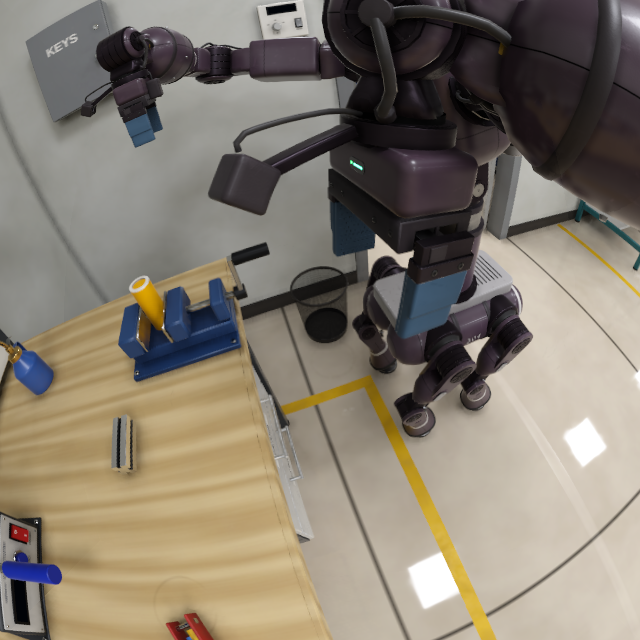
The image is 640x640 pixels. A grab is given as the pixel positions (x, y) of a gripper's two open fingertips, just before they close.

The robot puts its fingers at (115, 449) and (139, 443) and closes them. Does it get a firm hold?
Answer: Yes

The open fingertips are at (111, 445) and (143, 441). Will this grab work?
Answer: Yes

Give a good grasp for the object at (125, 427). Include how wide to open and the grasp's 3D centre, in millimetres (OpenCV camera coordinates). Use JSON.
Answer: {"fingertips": [[110, 448], [146, 445]], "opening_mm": 76, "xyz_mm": [-307, 202, 430]}

